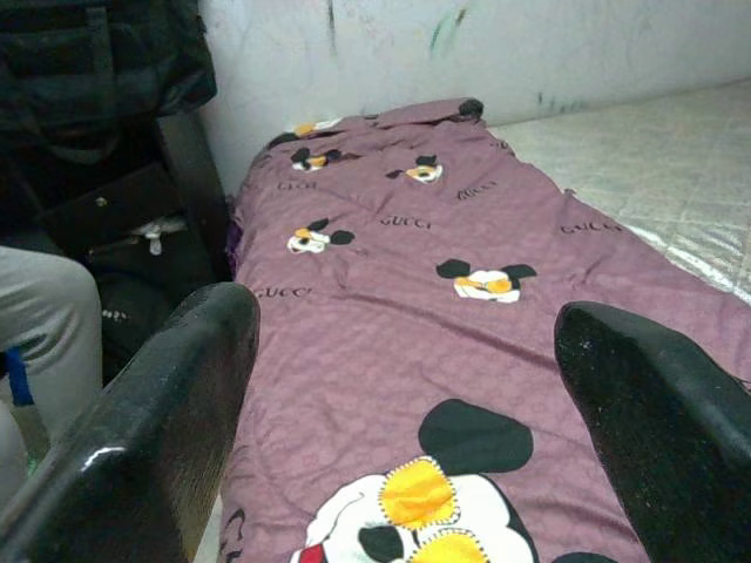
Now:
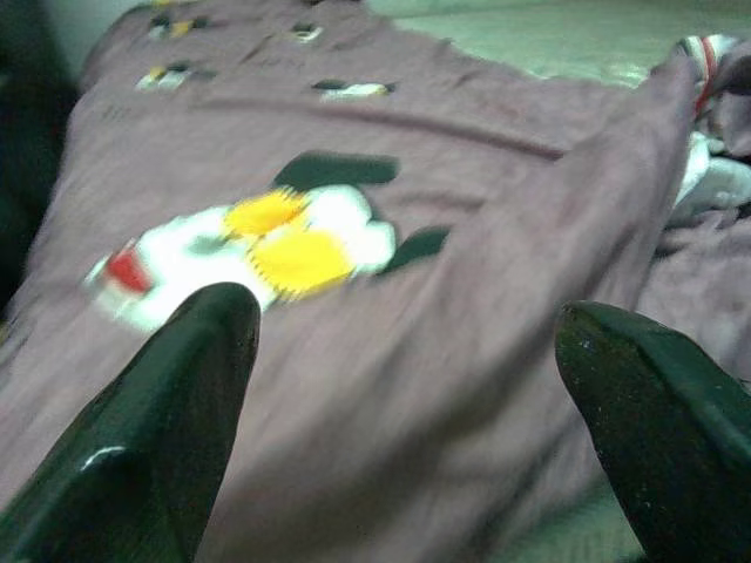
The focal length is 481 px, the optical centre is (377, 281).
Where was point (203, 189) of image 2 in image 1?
[358, 442]
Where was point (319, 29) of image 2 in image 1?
[441, 165]
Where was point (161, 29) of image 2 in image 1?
[300, 167]
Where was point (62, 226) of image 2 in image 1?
[249, 473]
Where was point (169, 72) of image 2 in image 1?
[311, 233]
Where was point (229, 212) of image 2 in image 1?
[384, 490]
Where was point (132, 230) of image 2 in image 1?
[309, 500]
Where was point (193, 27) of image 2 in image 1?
[326, 163]
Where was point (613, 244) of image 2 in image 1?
out of view
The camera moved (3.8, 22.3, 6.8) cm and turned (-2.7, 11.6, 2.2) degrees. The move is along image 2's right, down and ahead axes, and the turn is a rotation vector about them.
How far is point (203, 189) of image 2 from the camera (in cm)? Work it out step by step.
Match in image 1: (358, 442)
Lens distortion: small
Corrected for the turn = (358, 442) rotated by (2.7, -11.6, -2.2) degrees = (265, 424)
Disparity in y = 424 - 189 = 235 px
Pixels from centre = 424 - 281 = 143 px
Depth = (focal length * move down - pixels from centre * move ahead) / disparity = (481 * 22.3 - 143 * 6.8) / 235 = (10726.3 - 972.4) / 235 = 9753.9 / 235 = 41.5 cm
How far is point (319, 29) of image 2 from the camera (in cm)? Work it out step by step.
Match in image 1: (441, 165)
Lens distortion: small
Corrected for the turn = (441, 165) rotated by (2.7, -11.6, -2.2) degrees = (338, 141)
Disparity in y = 141 - 29 = 112 px
Pixels from centre = 141 - 281 = -140 px
Depth = (focal length * move down - pixels from centre * move ahead) / disparity = (481 * 22.3 - (-140) * 6.8) / 112 = (10726.3 - (-952)) / 112 = 11678.3 / 112 = 104.3 cm
